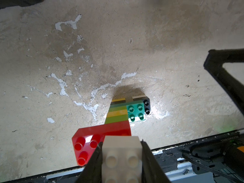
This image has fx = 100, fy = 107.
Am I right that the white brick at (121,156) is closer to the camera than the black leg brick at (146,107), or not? yes
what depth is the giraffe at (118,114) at 15.3 cm
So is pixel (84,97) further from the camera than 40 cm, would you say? no
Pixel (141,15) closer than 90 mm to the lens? no
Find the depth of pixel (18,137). 25.7 cm
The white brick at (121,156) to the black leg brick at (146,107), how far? 13.8 cm
